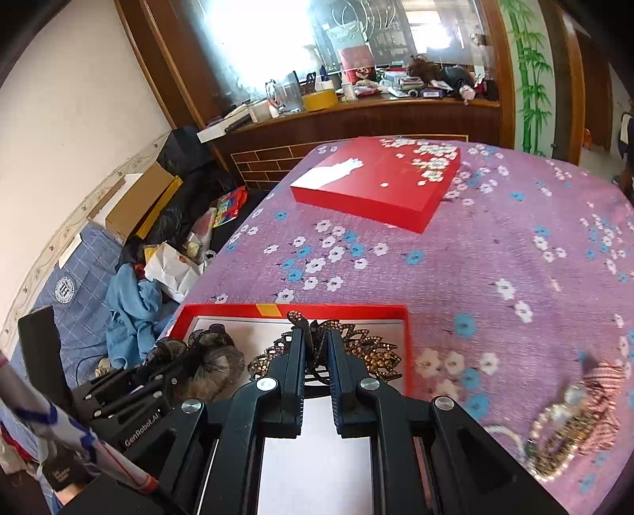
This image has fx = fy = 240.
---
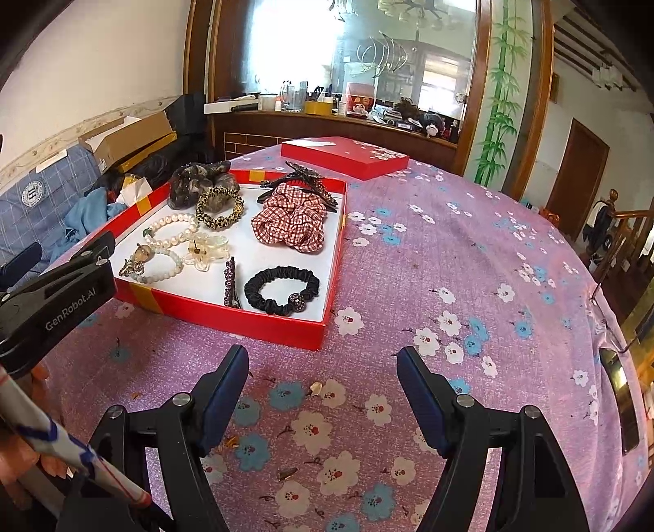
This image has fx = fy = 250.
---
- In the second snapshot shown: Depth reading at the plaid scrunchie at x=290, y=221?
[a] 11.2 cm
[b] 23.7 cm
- [b] 23.7 cm
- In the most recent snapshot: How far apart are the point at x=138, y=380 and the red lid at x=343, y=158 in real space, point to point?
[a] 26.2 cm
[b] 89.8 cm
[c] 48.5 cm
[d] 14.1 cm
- [c] 48.5 cm
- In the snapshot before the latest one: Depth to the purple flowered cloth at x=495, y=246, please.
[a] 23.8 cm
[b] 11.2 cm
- [a] 23.8 cm
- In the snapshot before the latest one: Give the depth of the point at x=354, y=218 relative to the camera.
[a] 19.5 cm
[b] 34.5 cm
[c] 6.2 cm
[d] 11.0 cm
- [b] 34.5 cm
